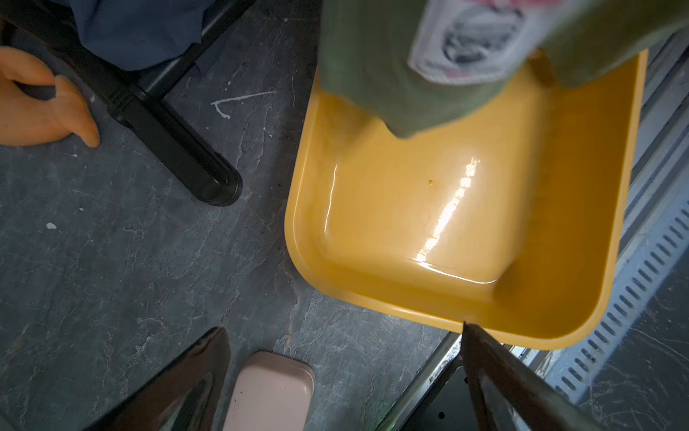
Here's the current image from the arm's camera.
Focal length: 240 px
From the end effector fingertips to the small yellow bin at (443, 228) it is 18 cm.
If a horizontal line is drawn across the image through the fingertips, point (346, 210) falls above it.
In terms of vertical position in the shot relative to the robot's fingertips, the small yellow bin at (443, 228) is further up.
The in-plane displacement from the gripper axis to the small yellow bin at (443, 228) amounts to 10 cm to the right and 4 cm down.
